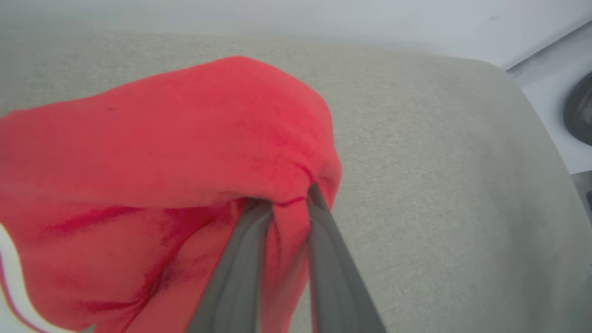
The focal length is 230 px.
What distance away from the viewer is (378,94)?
1.048 ft

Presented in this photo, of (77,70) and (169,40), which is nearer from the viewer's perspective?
(77,70)

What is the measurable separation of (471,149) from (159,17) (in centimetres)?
55.7

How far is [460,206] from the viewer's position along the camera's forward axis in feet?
0.941

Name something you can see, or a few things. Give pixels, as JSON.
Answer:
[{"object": "garment", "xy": [185, 138]}]

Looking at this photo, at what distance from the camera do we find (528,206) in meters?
0.340

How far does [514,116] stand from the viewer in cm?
42.9

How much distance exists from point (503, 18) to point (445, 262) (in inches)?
26.07

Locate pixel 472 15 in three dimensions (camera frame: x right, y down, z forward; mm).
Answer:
(424, -346, 520)

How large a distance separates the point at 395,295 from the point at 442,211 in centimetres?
12.1

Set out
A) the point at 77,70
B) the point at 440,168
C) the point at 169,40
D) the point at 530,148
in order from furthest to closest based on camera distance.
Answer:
the point at 530,148
the point at 440,168
the point at 169,40
the point at 77,70

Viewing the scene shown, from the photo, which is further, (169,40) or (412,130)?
(412,130)

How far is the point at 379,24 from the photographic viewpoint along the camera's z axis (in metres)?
0.499

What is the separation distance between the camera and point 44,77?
0.643ft

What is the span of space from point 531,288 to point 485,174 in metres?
0.166

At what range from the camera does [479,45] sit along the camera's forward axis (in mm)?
622

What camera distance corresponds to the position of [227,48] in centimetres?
27.6

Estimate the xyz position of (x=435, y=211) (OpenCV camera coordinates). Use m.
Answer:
(0.168, 0.063, 0.269)
